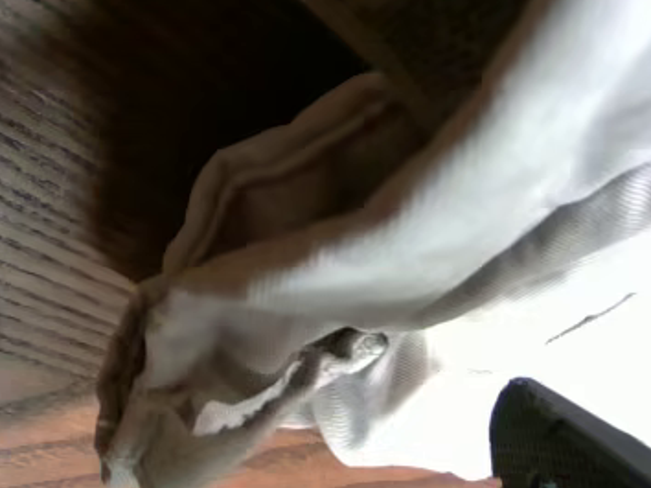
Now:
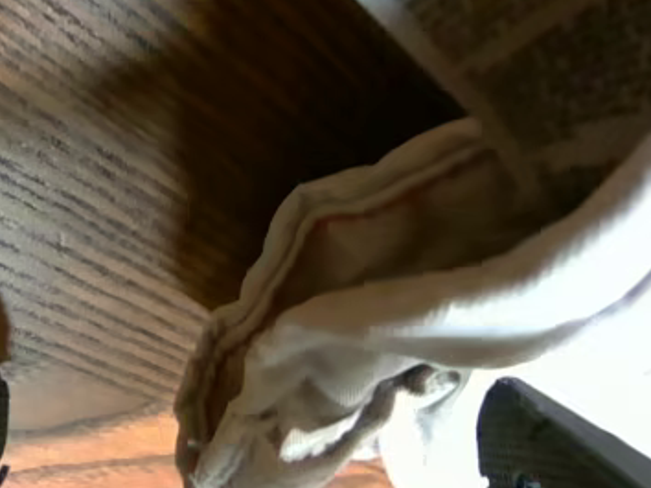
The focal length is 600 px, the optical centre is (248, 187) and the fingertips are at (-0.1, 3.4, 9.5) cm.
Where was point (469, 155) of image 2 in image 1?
[381, 109]
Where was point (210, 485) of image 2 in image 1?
[122, 465]
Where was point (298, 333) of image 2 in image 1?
[189, 300]
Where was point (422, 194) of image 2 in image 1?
[339, 152]
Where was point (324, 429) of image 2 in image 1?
[247, 401]
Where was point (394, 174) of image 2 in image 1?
[309, 133]
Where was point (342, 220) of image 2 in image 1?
[262, 185]
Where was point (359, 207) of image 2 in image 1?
[277, 170]
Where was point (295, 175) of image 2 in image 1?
[215, 139]
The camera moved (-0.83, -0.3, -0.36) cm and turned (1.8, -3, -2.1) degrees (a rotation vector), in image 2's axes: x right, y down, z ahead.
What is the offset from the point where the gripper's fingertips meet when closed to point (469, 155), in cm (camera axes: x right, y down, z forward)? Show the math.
Match in image 1: (381, 109)
Lens distortion: small
With the camera's turn undone = (381, 109) rotated by (-1.8, 3, 2.1) degrees = (416, 133)
Parallax in x = 416 - 469 = -53 px
Pixels from centre = 416 - 248 = 168 px
Depth = (focal length × move right - pixels from centre × move ahead) / parallax = (600 × (-0.83) - 168 × (-0.36)) / (-53) = (-498 - (-60.48)) / (-53) = -437.52 / (-53) = 8.3 cm
Right of the camera = (x - centre x) × depth / focal length = (469 - 248) × 8.3 / 600 = 3.1 cm
Down from the camera = (y - centre y) × depth / focal length = (155 - 187) × 8.3 / 600 = -0.4 cm
From the fingertips = (right, down, depth) - fingertips = (3.1, -0.4, 8.3) - (-0.1, 3.4, 9.5) = (3.2, -3.8, -1.2) cm
Is that point where the fingertips would close? no
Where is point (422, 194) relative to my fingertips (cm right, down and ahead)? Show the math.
Match in image 1: (339, 152)
Lens distortion: small
With the camera's turn undone = (339, 152) rotated by (-1.8, 3, 2.1) degrees = (372, 175)
Parallax in x = 372 - 422 = -50 px
Pixels from centre = 372 - 248 = 124 px
Depth = (focal length × move right - pixels from centre × move ahead) / parallax = (600 × (-0.83) - 124 × (-0.36)) / (-50) = (-498 - (-44.64)) / (-50) = -453.36 / (-50) = 9.1 cm
Right of the camera = (x - centre x) × depth / focal length = (422 - 248) × 9.1 / 600 = 2.6 cm
Down from the camera = (y - centre y) × depth / focal length = (194 - 187) × 9.1 / 600 = 0.1 cm
From the fingertips = (right, down, depth) - fingertips = (2.6, 0.1, 9.1) - (-0.1, 3.4, 9.5) = (2.7, -3.3, -0.4) cm
Is that point where the fingertips would close? no
